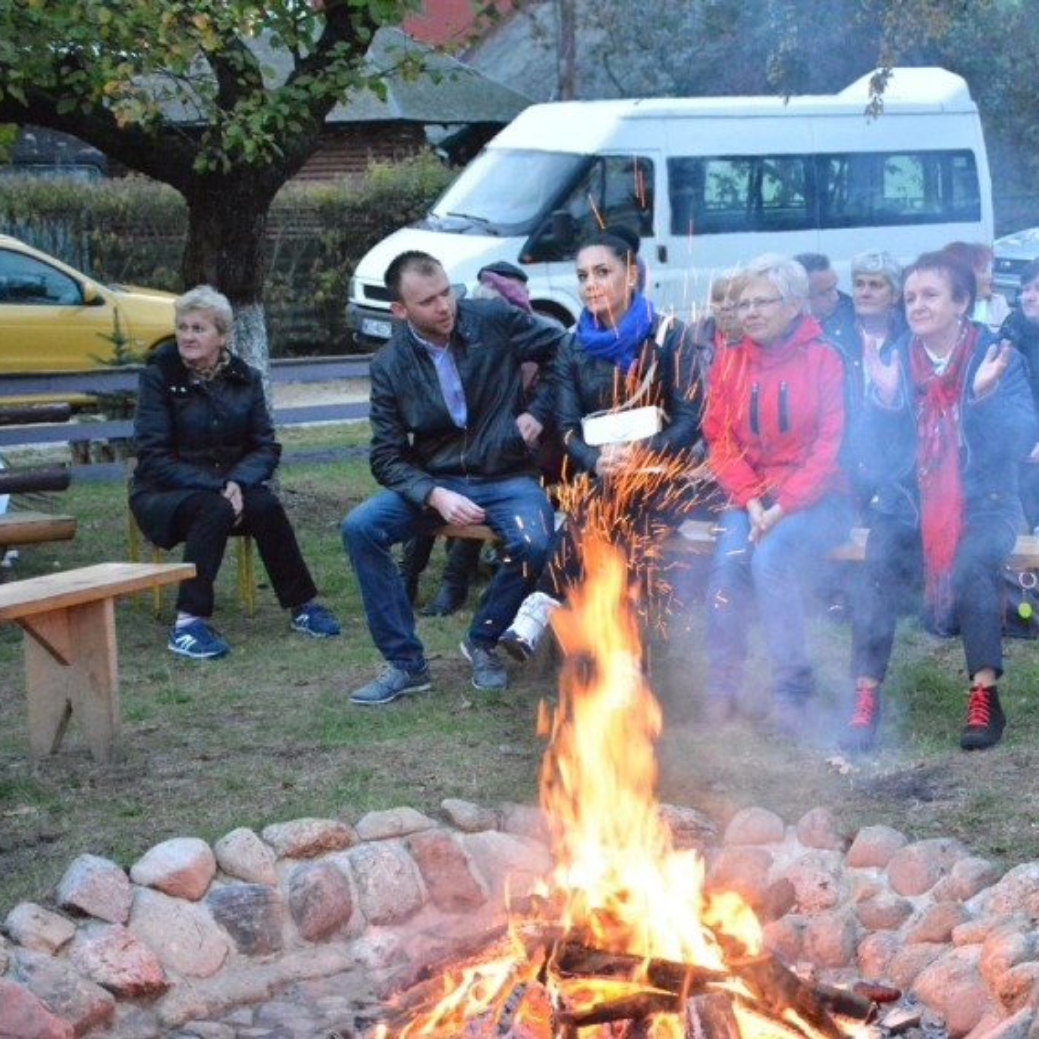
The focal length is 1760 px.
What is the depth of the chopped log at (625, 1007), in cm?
390.4
